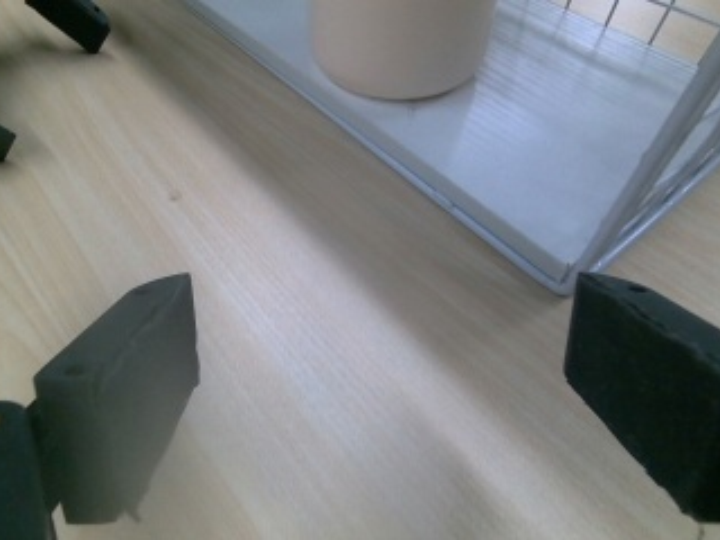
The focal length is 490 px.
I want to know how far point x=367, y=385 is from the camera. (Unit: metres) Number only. 0.16
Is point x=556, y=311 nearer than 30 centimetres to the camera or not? yes
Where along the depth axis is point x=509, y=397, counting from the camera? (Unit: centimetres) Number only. 15
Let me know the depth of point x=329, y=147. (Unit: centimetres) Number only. 22
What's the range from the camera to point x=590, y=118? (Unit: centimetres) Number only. 22
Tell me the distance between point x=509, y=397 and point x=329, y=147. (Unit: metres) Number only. 0.13
